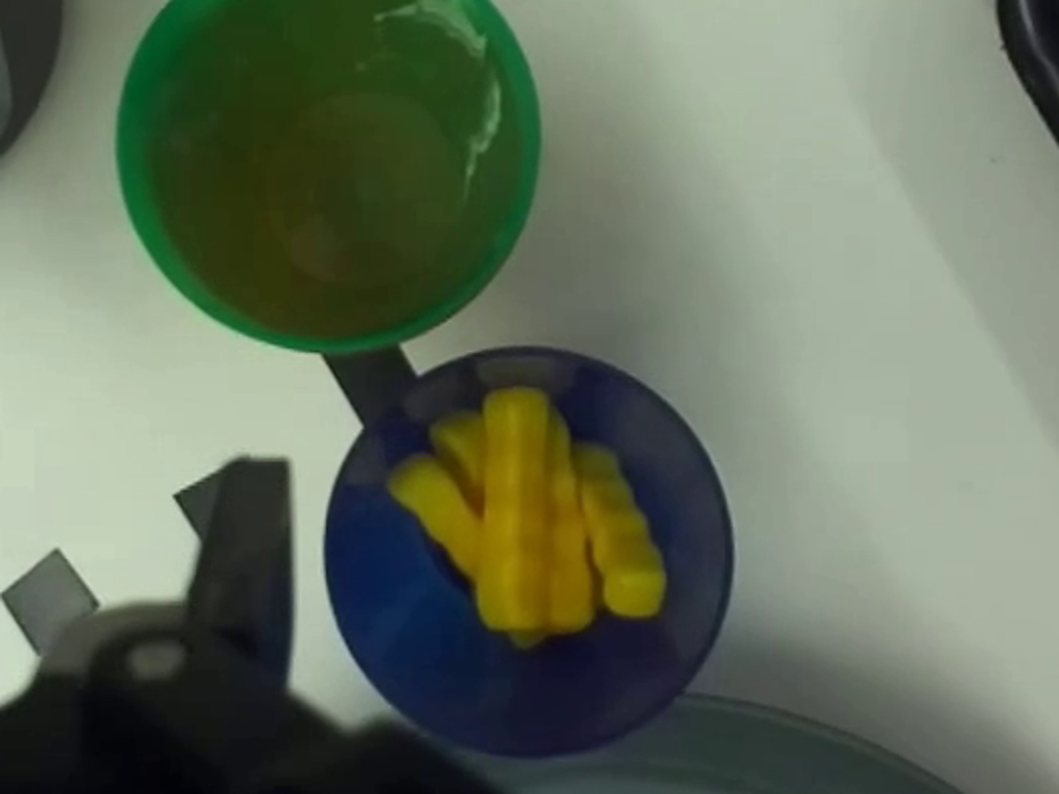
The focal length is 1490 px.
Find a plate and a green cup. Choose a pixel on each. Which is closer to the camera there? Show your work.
Plate: pixel (778, 780), depth ~ 31.8 cm
Green cup: pixel (333, 134), depth ~ 35.1 cm
Depths: 31.8 < 35.1
Closer: plate
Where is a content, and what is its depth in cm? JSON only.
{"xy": [517, 509], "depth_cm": 30.7}
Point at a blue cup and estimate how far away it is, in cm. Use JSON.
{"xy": [495, 689], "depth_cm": 30.2}
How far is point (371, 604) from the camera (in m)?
0.310
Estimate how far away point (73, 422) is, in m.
0.368
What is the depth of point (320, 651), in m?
0.362
